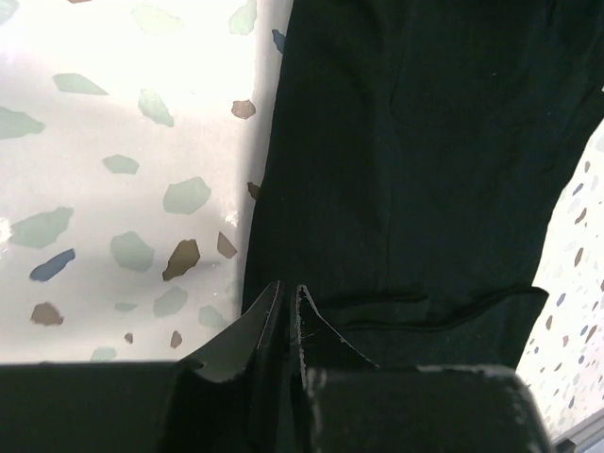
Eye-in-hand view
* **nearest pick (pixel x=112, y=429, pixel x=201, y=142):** Pixel x=112, y=429.
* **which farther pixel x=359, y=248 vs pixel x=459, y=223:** Pixel x=459, y=223.
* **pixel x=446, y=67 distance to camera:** 0.193 metres.
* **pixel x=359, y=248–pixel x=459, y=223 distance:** 0.081 metres.
